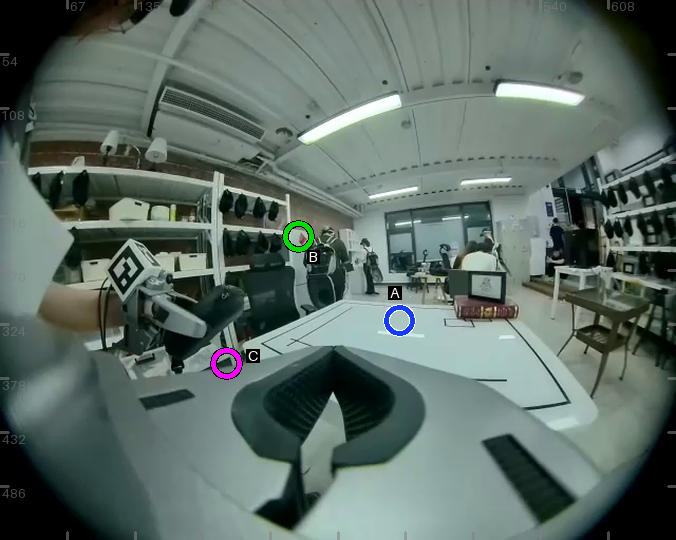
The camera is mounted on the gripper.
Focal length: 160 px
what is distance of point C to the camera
138.4 cm
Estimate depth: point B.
239.6 cm
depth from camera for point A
55.3 cm
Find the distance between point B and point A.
213.3 cm
